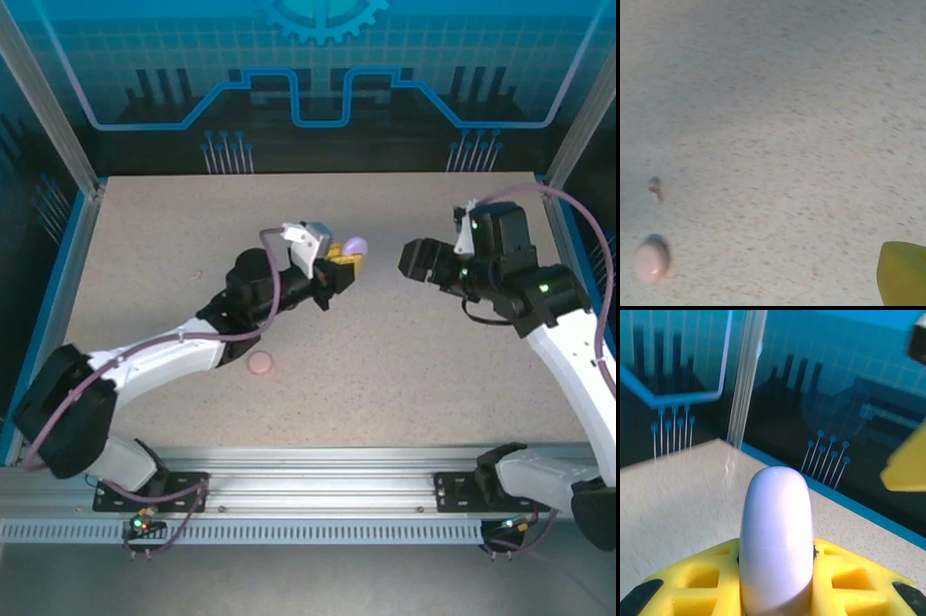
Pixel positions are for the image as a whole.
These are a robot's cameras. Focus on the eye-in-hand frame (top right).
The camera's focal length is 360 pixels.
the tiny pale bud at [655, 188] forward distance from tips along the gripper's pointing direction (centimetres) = 33
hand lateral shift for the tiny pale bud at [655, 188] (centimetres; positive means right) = -12
